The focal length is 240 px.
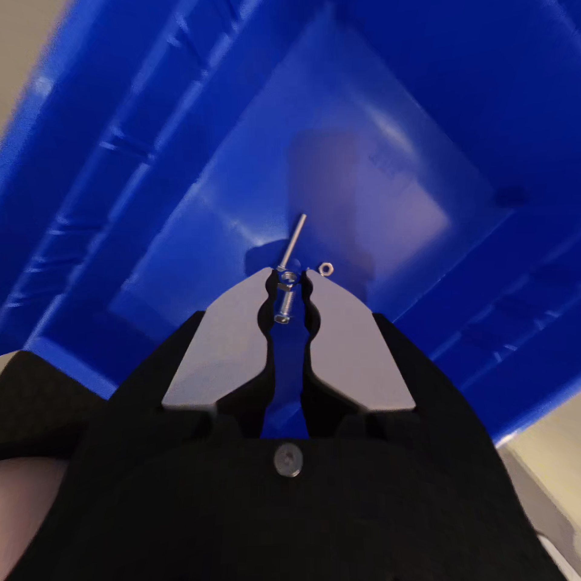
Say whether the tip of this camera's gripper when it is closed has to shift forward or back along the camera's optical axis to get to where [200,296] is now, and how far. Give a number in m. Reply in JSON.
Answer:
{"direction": "forward", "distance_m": 0.053}

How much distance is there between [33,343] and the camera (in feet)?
0.51

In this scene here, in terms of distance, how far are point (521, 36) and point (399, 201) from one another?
8.6 centimetres

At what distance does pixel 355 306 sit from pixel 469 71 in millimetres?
132

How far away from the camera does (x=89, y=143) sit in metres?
0.10

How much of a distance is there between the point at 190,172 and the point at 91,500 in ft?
0.54

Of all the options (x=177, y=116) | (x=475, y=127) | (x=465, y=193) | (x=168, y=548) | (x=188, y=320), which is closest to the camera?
(x=168, y=548)

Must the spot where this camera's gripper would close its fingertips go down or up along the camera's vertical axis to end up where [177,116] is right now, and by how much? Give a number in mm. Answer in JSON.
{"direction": "up", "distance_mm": 76}

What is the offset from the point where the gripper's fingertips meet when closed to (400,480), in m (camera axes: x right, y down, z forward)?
(0.022, 0.046, -0.097)

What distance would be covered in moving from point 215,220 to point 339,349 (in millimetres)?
142

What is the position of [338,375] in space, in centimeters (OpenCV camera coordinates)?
(1.4, 2.5, 7.0)

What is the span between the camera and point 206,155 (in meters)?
0.16

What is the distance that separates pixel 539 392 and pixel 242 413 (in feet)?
0.41

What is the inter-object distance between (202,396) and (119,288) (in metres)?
0.17

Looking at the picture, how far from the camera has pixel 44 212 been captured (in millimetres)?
100

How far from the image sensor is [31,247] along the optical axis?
107 millimetres

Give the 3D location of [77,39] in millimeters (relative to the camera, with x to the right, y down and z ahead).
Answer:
(-62, -73, 71)

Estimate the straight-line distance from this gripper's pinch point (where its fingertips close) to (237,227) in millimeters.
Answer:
65

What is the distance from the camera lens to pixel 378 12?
0.13 meters

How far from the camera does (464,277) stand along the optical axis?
17.0cm

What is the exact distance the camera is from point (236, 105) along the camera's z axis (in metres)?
0.15

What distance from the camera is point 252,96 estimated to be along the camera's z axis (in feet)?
0.50

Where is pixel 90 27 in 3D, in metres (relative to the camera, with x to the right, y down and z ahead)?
(-0.059, -0.077, 0.072)

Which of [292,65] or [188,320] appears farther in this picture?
[292,65]

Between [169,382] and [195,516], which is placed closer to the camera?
[195,516]

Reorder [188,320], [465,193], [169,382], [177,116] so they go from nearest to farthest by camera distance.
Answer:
[169,382] → [188,320] → [177,116] → [465,193]
